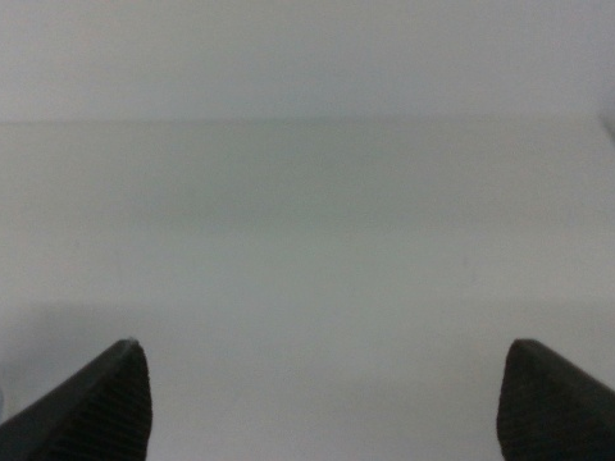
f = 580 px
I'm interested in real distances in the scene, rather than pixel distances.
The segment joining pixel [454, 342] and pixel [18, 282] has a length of 30.9 centimetres.
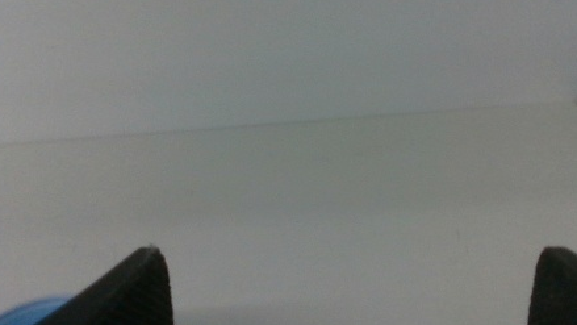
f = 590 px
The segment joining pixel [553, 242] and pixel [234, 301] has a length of 23.0 centimetres.
